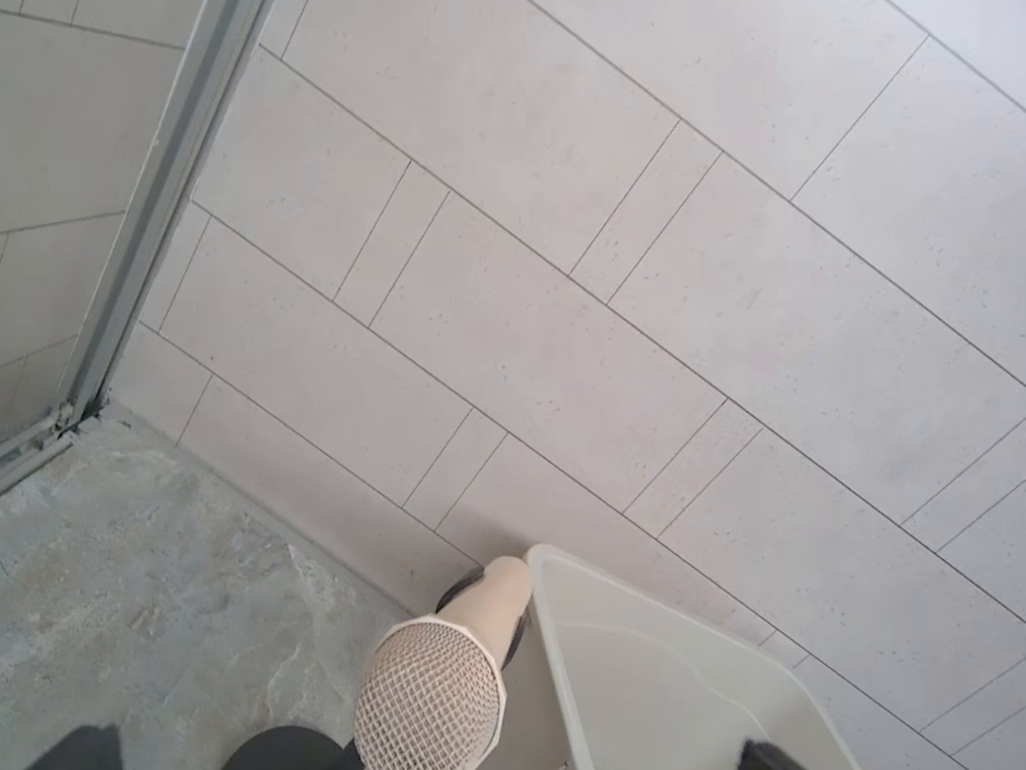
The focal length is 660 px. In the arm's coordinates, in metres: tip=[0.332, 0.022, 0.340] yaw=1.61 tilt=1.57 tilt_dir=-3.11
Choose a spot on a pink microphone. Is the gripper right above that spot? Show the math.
Pink microphone: at (428, 705)
Where the gripper would land: below the picture
Offset right in the picture ≈ 0.045 m
Offset up in the picture ≈ 0.072 m
Picture right, in the arm's axes = (cos(yaw), sin(yaw)) = (cos(1.61), sin(1.61)) = (-0.039, 0.999)
Picture up, in the arm's axes = (-sin(yaw), cos(yaw)) = (-0.999, -0.039)
Move = offset right × picture right + offset up × picture up = 0.045 × (-0.039, 0.999) + 0.072 × (-0.999, -0.039) = (-0.074, 0.042) m
New position = tip + move = (0.332, 0.022) + (-0.074, 0.042) = (0.258, 0.064) m
Length of the move = √((-0.074)² + 0.042²) = 0.085 m
Lined up (within 0.02 m)? 0.085 ≥ 0.02, so no
